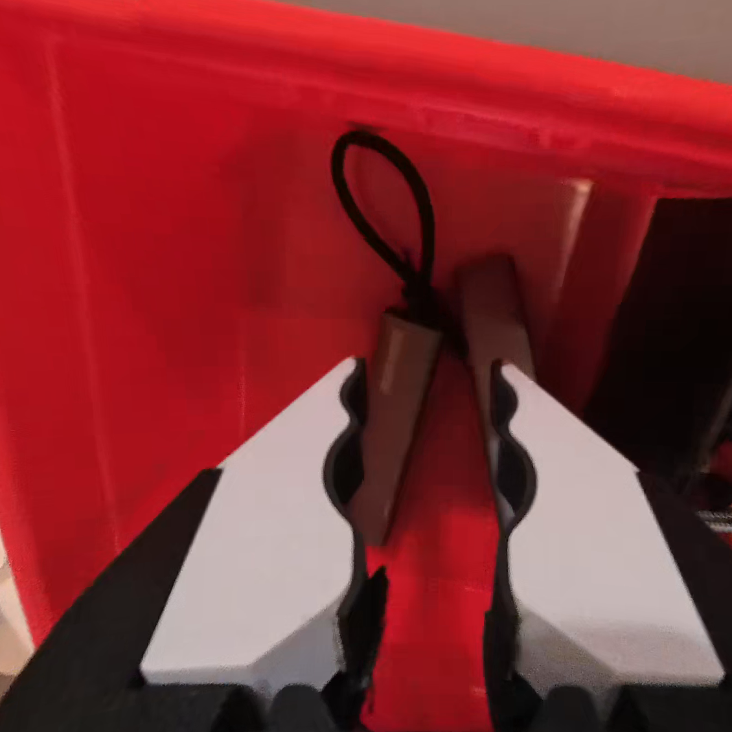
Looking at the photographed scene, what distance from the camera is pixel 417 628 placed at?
0.217 metres

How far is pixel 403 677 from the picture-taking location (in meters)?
0.198

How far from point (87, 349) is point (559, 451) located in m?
0.105

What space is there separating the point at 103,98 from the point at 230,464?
7.8 centimetres

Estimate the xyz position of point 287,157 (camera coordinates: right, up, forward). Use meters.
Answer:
(-0.023, 0.064, 0.178)

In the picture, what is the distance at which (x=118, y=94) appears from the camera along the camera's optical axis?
4.76 inches

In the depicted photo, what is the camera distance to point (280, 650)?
0.063 metres

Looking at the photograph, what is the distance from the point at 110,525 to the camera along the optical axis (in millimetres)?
145

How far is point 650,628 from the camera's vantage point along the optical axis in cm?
6.0

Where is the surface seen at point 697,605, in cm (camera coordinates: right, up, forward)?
(4.5, -3.3, 6.2)

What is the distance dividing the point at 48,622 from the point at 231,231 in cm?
12.1

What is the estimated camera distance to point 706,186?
4.71 inches

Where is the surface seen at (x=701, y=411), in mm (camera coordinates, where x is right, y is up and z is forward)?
(76, -11, 108)

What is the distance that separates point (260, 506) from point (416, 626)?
165 mm

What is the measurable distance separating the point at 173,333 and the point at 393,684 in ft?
0.508

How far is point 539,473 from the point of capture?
0.291ft

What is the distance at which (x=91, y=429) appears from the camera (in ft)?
0.434
